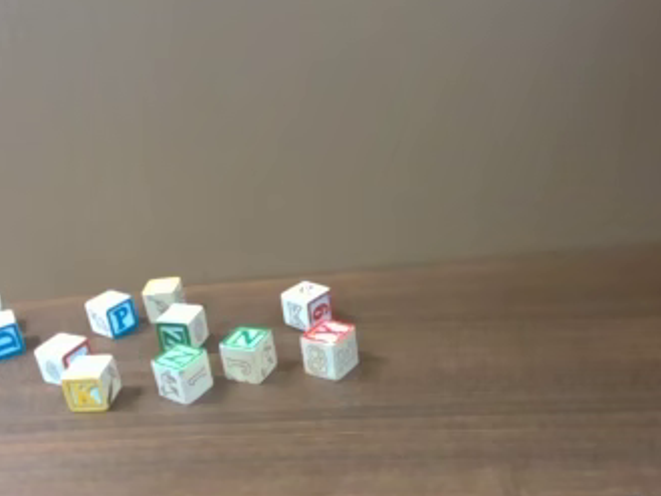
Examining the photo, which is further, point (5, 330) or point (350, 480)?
point (5, 330)

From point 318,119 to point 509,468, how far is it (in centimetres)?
34.9

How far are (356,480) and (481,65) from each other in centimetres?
37.0

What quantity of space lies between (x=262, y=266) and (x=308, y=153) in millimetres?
122

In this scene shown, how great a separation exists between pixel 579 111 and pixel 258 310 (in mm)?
328

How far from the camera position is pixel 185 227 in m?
0.634

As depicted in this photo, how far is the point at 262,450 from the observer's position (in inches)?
15.67

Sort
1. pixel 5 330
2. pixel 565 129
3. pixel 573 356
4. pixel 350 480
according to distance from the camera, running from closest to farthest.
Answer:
pixel 350 480
pixel 573 356
pixel 5 330
pixel 565 129

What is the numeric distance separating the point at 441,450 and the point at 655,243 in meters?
0.350

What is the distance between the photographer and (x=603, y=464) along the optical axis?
1.167 feet

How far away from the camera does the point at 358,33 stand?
56.4cm

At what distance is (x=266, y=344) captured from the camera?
47.1 cm

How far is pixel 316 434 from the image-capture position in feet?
1.330

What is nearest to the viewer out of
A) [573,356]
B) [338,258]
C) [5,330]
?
[573,356]

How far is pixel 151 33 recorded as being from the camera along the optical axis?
1.867 ft

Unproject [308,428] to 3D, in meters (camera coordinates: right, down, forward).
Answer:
(-0.015, 0.116, 0.413)

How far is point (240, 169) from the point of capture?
0.611 metres

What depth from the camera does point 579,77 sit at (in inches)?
22.48

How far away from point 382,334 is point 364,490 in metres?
0.173

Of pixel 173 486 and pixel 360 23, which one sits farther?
pixel 360 23

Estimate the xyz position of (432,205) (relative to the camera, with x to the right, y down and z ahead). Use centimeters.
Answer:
(9.4, -3.8, 61.6)

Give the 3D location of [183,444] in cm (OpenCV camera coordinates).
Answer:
(-9.5, 12.8, 41.0)
